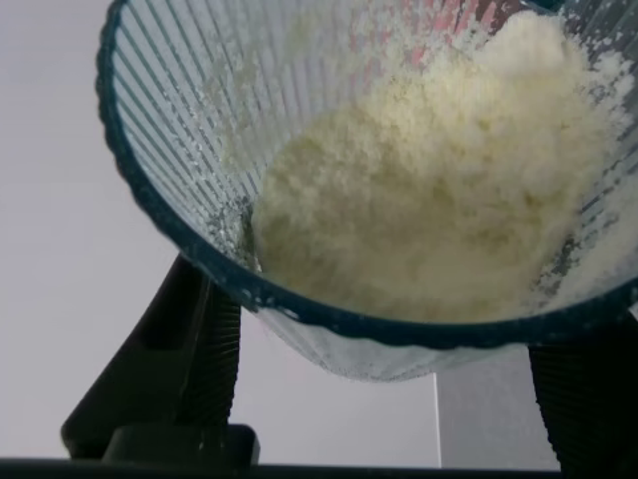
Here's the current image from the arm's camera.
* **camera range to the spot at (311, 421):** 65.3 centimeters.
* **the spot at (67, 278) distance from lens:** 51.0 centimeters.
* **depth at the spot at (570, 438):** 8.7 centimeters.
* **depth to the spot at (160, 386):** 7.7 centimeters.
